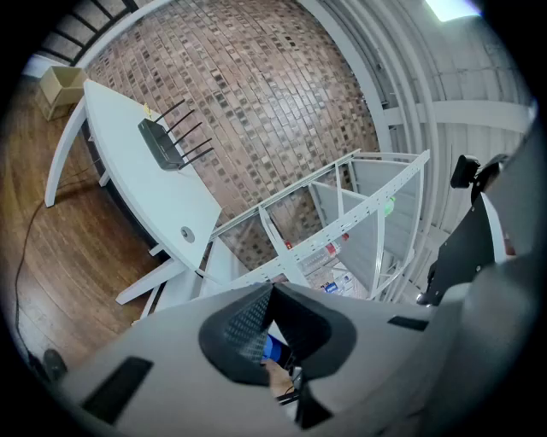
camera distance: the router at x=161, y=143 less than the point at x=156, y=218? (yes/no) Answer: No
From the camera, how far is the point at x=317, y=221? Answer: Close to 1.195 meters.
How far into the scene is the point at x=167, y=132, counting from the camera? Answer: It's 0.506 meters away.
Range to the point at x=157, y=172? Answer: It's 0.394 meters away.
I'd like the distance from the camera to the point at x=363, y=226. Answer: About 0.599 meters from the camera.
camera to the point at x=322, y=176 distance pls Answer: 1.037 meters or so.
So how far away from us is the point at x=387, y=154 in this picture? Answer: The camera is 0.660 meters from the point at x=387, y=154.
